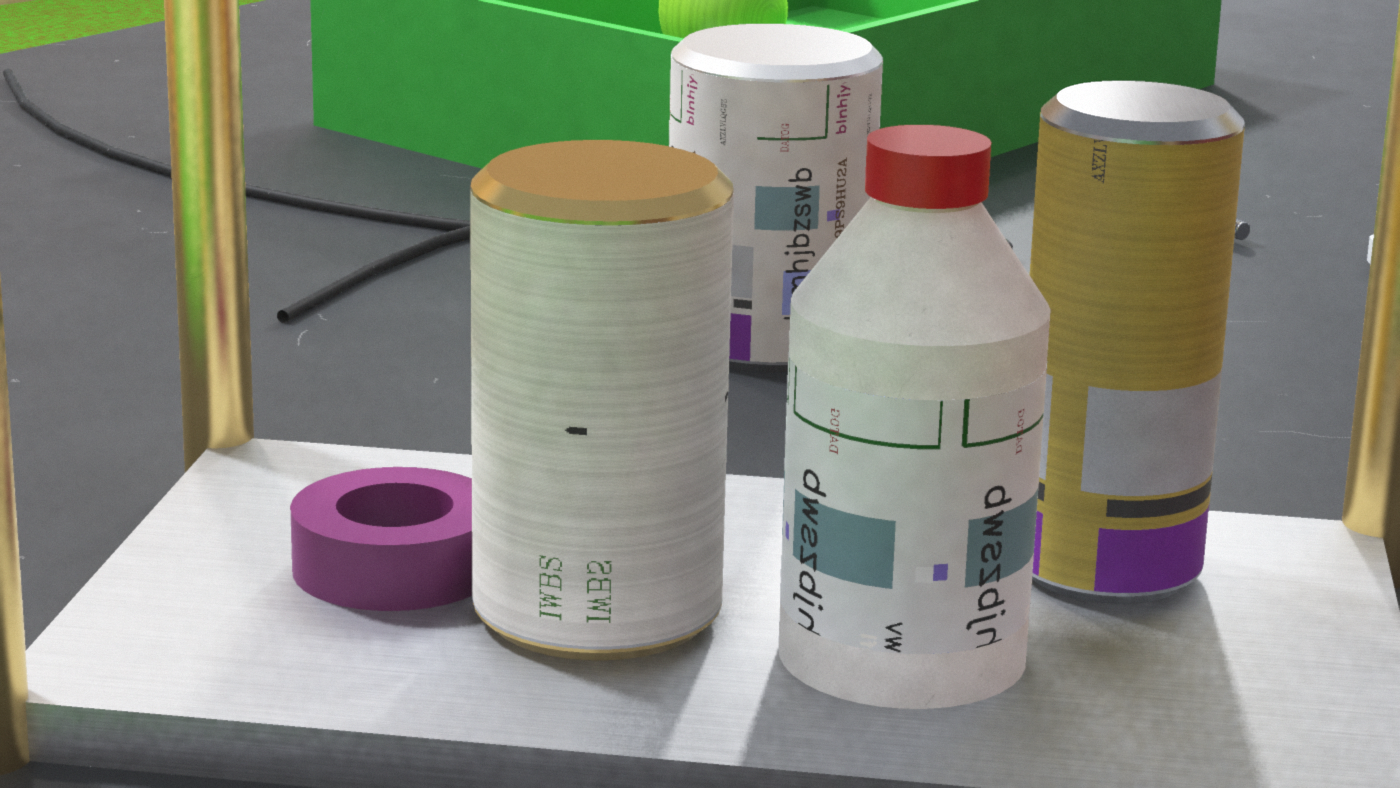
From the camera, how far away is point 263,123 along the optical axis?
1.272 meters

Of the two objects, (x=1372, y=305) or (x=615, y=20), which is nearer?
(x=1372, y=305)

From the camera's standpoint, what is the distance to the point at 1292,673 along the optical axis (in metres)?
0.700

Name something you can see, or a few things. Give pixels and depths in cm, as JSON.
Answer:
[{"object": "bottle", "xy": [913, 439], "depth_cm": 65.2}]

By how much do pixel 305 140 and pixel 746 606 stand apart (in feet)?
1.887

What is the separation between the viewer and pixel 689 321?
672mm

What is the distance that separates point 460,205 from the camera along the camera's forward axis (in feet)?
3.773

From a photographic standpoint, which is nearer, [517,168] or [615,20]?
[517,168]

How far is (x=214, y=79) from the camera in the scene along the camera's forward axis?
0.795m

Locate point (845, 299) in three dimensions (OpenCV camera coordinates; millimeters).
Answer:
(35, -23, 654)

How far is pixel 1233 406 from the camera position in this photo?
937 millimetres

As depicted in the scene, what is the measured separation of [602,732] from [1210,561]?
202mm

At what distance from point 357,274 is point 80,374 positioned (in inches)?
5.35

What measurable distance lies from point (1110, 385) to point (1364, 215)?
1.616 feet

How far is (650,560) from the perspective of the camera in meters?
0.687

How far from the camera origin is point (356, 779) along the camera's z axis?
2.171ft

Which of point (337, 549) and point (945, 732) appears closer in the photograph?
point (945, 732)

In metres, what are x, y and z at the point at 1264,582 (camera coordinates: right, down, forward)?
(0.156, 0.052, 0.755)
